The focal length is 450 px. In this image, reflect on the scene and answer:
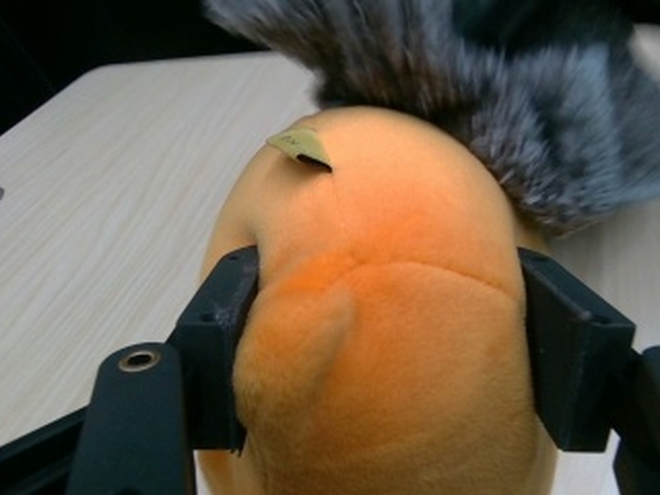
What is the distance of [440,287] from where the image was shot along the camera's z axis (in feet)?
0.252

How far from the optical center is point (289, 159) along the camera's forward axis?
93 millimetres

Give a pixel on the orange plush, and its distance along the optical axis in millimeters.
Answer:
(390,310), 75 millimeters

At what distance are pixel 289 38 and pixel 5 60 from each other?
5.908ft

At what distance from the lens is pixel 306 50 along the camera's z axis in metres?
0.117

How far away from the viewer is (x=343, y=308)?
7.4cm

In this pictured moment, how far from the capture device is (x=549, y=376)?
0.257 feet

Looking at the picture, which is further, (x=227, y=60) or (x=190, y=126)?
(x=227, y=60)

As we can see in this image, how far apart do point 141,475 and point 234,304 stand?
0.033 meters

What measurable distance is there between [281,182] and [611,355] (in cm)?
6.6

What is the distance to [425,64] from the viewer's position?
11.3 cm

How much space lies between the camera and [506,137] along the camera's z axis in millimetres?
121

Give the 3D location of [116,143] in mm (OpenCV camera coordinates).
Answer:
(-188, -92, 399)

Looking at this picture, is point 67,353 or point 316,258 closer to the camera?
point 316,258

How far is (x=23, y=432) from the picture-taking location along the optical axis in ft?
0.695

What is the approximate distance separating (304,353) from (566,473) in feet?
0.427

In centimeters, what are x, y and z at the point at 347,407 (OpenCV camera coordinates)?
(0.3, 2.6, 7.3)

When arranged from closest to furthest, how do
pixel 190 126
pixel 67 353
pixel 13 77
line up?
1. pixel 67 353
2. pixel 190 126
3. pixel 13 77
